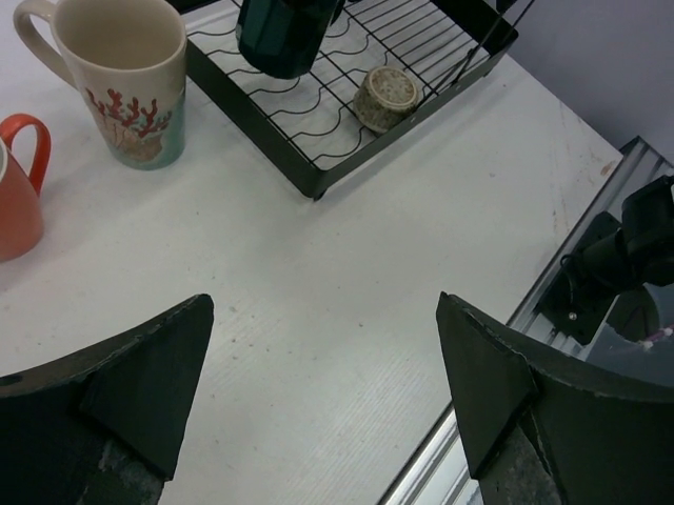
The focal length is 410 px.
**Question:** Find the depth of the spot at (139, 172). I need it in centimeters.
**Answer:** Roughly 41.1cm.

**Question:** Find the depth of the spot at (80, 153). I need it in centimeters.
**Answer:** Roughly 40.3cm.

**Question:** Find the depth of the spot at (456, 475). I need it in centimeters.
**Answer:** Roughly 37.1cm.

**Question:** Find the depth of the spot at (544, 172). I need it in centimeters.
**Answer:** Roughly 56.9cm.

